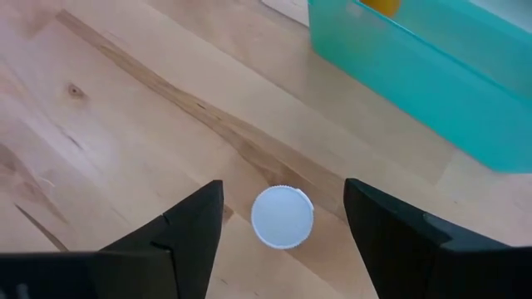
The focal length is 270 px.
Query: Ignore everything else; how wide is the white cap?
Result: 2.6 centimeters, roughly.
